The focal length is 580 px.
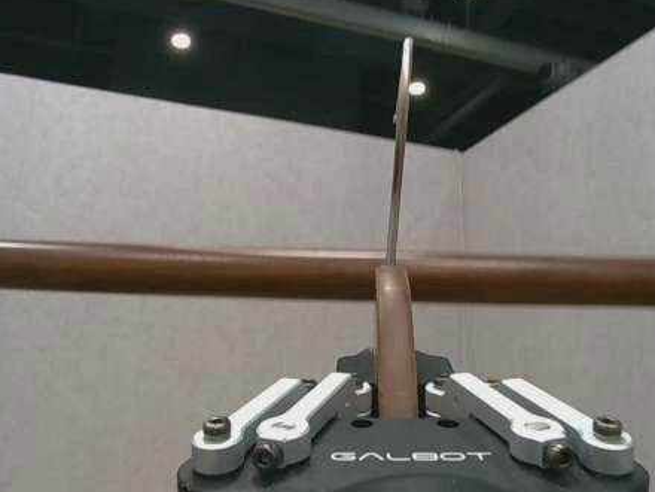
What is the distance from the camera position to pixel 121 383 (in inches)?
69.89

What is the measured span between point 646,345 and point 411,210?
0.93m

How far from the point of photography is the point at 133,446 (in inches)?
68.87

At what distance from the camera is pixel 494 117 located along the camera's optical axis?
5.29 m

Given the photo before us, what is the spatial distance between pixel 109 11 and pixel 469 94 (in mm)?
3191

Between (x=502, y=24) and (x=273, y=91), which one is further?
(x=273, y=91)

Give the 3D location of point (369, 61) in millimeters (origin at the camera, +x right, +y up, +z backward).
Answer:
(395, 1708, -5337)

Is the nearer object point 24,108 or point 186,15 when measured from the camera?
point 24,108

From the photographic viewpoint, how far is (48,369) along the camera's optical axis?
172.6 centimetres

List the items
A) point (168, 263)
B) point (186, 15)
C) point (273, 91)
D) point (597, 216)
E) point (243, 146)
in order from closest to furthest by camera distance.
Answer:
point (168, 263) → point (597, 216) → point (243, 146) → point (186, 15) → point (273, 91)

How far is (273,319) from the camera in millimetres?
1946

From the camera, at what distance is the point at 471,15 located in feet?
14.15

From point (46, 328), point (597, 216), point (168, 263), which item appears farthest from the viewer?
point (46, 328)

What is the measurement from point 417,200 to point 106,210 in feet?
3.57

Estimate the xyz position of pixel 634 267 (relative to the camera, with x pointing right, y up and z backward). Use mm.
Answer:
(139, -10, -255)

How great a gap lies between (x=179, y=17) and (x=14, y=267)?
5205mm

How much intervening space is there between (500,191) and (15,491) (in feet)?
5.64

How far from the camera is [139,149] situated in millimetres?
1928

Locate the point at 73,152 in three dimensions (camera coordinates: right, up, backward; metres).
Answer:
(-0.797, 0.295, -1.868)

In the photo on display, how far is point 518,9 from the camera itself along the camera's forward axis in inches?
166.66

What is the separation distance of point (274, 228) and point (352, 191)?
1.064 ft

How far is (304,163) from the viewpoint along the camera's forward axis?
2090mm

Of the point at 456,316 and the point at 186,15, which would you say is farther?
the point at 186,15
